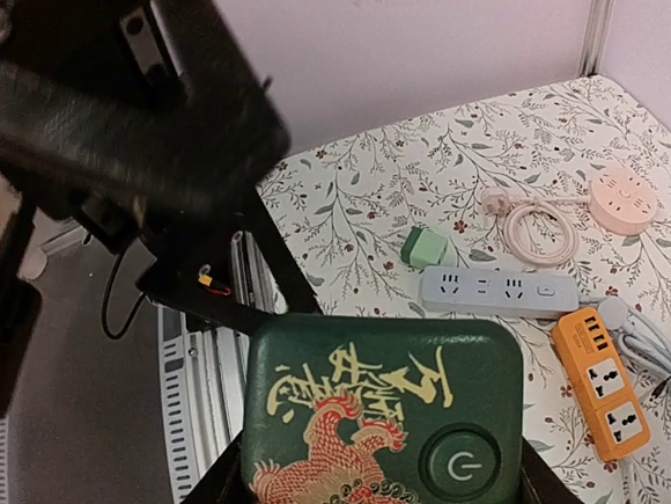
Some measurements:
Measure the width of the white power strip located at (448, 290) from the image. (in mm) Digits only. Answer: 45
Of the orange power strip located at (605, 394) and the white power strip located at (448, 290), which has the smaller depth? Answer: orange power strip
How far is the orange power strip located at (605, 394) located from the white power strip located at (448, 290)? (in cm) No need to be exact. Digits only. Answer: 20
